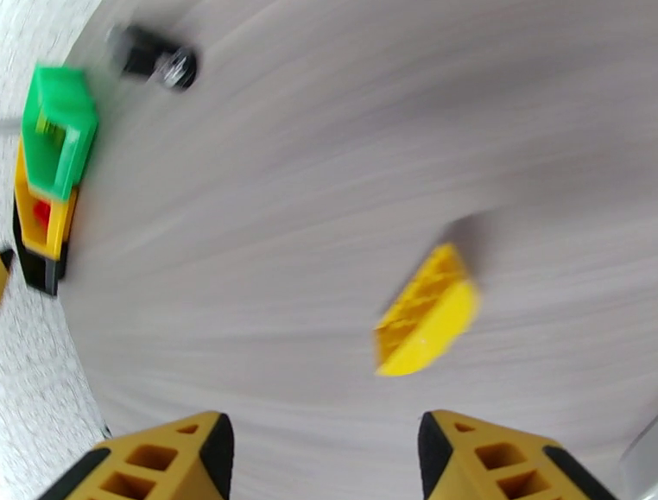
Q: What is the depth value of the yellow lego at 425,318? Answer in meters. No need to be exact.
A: 0.16 m
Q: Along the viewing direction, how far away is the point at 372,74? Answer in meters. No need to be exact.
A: 0.18 m
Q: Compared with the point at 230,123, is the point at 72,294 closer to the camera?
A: No
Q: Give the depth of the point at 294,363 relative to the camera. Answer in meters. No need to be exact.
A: 0.25 m
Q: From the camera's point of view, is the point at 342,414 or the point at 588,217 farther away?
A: The point at 342,414
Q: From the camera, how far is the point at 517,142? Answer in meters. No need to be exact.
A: 0.15 m
